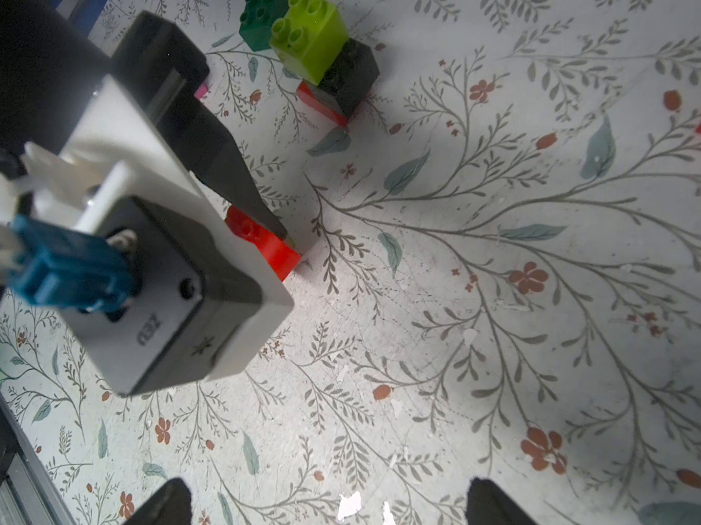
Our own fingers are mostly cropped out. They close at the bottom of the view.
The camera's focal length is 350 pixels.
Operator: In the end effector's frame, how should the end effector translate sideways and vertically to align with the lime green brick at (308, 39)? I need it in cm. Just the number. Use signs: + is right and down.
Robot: -1.5, -12.3
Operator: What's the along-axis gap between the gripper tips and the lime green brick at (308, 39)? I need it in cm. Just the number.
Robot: 16.7
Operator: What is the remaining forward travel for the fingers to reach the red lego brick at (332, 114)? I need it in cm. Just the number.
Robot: 19.5
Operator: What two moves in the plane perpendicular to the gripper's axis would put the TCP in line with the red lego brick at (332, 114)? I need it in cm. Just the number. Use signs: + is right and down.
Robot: -0.2, -9.0
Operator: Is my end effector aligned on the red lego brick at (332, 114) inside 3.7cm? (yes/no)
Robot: No
